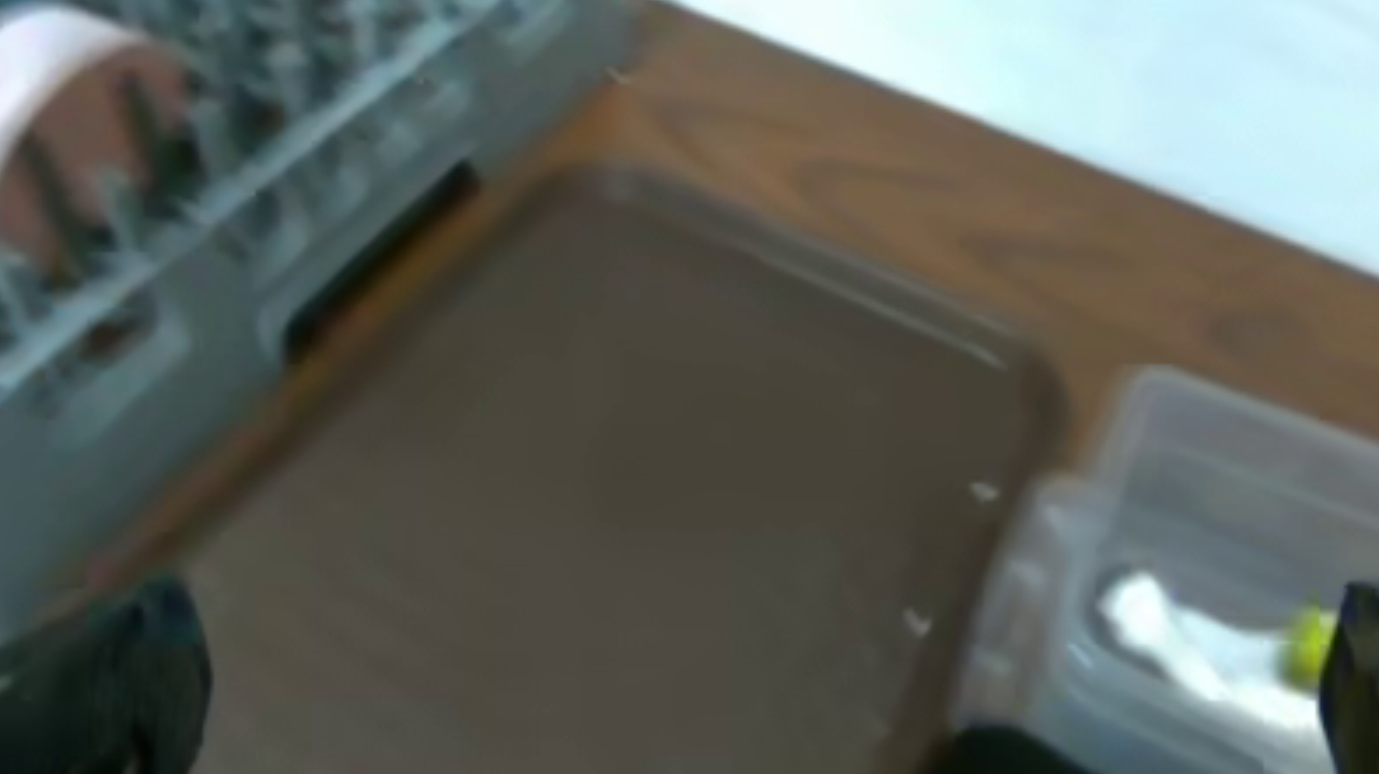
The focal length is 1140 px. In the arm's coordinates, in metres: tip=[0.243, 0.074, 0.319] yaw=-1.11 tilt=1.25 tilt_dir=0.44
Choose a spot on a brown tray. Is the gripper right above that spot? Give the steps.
Brown tray: pixel (586, 583)
Going straight down, the gripper lands: below the picture
Gap right in the picture ≈ -0.049 m
Gap up in the picture ≈ 0.201 m
Picture right, in the arm's axes = (cos(yaw), sin(yaw)) = (cos(-1.11), sin(-1.11)) = (0.445, -0.896)
Picture up, in the arm's axes = (-sin(yaw), cos(yaw)) = (0.896, 0.445)
Move = gap right · picture right + gap up · picture up = -0.049 · (0.445, -0.896) + 0.201 · (0.896, 0.445) = (0.158, 0.133) m
Target = tip + move = (0.243, 0.074) + (0.158, 0.133) = (0.401, 0.207) m
Distance to move = √(0.158² + 0.133²) = 0.207 m
Lined up (within 0.02 m)? 0.207 ≥ 0.02, so no
